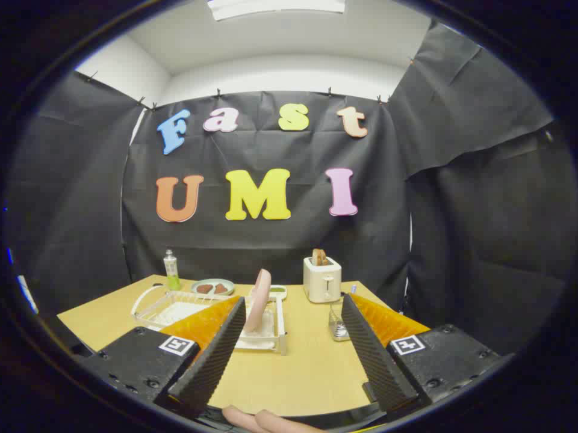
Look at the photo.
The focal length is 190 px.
the spot at pixel 341,357 vs the spot at pixel 371,268 farther ... The spot at pixel 371,268.
the spot at pixel 374,346 vs the spot at pixel 247,346 farther ... The spot at pixel 247,346.
the spot at pixel 294,264 vs the spot at pixel 393,342 farther ... The spot at pixel 294,264.
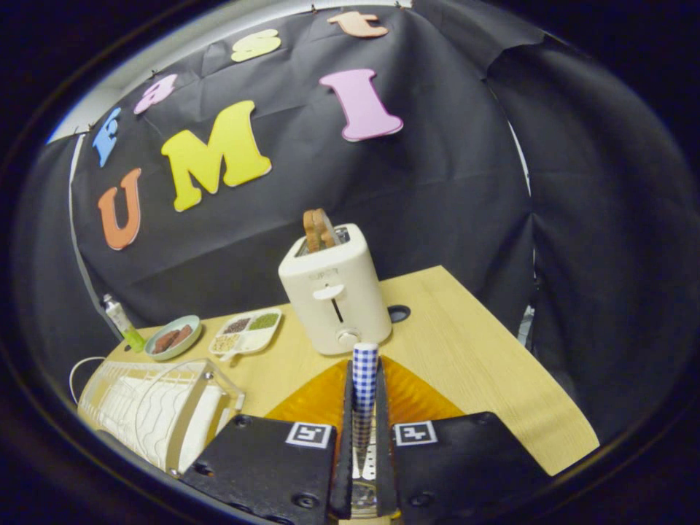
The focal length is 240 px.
the spot at pixel 363,360 vs the spot at pixel 249,138 farther ... The spot at pixel 249,138.
the spot at pixel 344,317 vs the spot at pixel 243,288 farther ... The spot at pixel 243,288.
